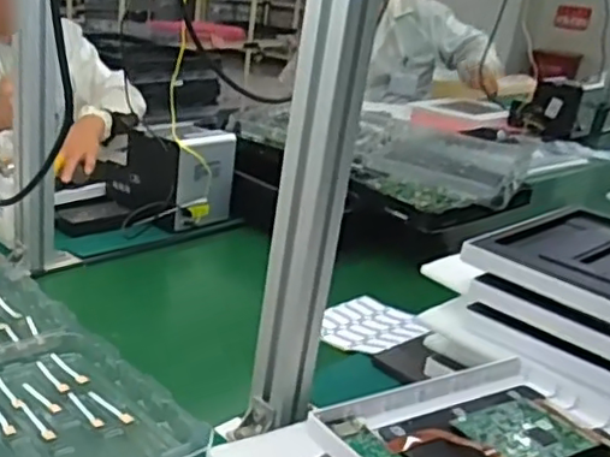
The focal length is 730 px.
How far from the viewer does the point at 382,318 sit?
980 millimetres

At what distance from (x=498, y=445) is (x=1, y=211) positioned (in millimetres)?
705

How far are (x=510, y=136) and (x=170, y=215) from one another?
124.0 cm

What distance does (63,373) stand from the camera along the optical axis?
0.713 metres

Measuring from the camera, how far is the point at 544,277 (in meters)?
0.773

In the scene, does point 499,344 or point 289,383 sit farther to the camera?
point 499,344

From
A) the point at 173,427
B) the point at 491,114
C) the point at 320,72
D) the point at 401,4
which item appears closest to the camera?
the point at 320,72

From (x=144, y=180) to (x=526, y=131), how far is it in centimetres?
131.0

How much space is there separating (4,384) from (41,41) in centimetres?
42.2

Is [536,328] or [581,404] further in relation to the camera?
[536,328]

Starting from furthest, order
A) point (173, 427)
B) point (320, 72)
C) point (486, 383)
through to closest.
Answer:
point (486, 383)
point (173, 427)
point (320, 72)

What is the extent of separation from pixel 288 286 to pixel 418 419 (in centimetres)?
15.1

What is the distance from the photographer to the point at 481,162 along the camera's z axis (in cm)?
140.3

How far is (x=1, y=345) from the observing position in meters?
0.733

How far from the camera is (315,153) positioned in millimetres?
597

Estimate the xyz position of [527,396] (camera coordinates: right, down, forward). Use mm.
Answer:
(188, 149, 695)

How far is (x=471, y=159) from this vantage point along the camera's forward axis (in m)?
1.408

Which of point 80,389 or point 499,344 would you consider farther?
point 499,344

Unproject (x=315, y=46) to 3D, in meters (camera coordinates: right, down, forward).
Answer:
(0.004, -0.138, 0.580)

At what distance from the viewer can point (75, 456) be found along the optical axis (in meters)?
0.599

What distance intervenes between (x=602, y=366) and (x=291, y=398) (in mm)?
279

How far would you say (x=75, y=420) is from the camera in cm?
64.4

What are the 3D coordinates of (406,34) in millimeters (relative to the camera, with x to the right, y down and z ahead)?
(302, -626, 2547)
